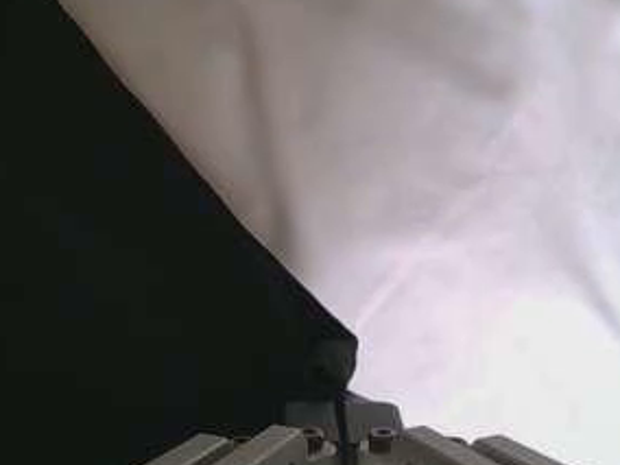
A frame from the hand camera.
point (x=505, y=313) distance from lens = 30 centimetres.
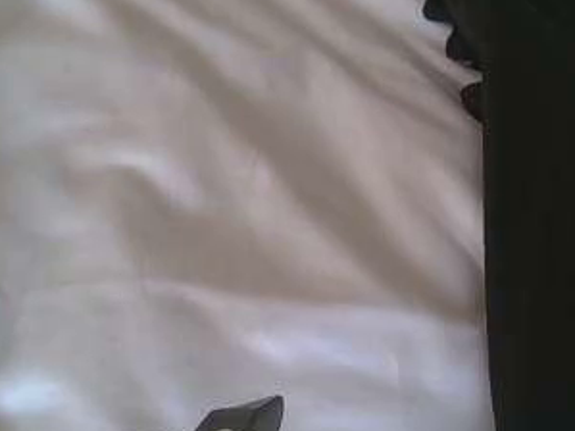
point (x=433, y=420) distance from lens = 26 centimetres.
